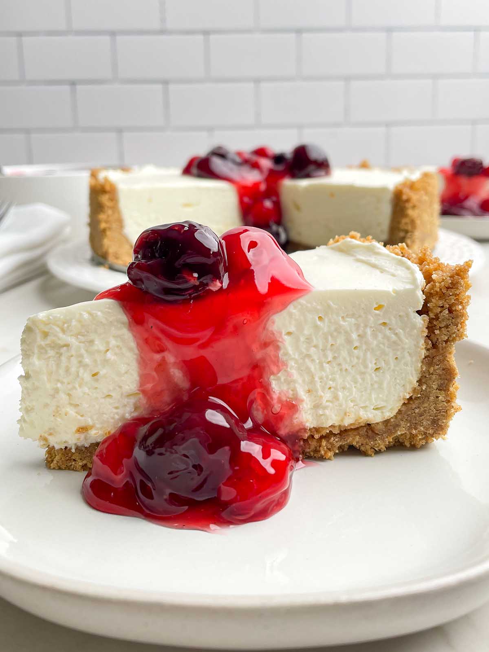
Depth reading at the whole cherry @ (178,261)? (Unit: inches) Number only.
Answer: 9.9
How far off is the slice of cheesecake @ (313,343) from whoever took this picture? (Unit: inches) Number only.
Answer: 10.6
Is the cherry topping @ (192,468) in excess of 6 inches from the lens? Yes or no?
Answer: Yes.
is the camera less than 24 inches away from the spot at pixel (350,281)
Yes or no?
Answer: Yes.
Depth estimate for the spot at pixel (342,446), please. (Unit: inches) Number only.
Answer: 10.9
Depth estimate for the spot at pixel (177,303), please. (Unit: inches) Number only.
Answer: 10.2
